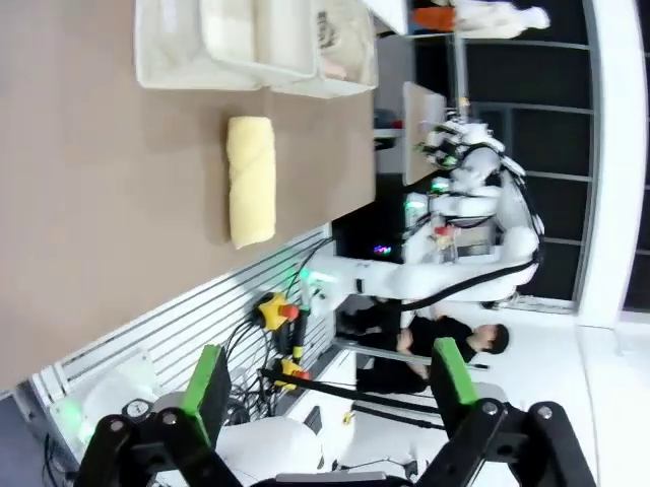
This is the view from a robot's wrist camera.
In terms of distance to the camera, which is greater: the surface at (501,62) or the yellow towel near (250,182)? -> surface at (501,62)
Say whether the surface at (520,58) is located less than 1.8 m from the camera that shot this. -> nope
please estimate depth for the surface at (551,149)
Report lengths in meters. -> 3.69
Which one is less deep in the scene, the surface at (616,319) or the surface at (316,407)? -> surface at (316,407)
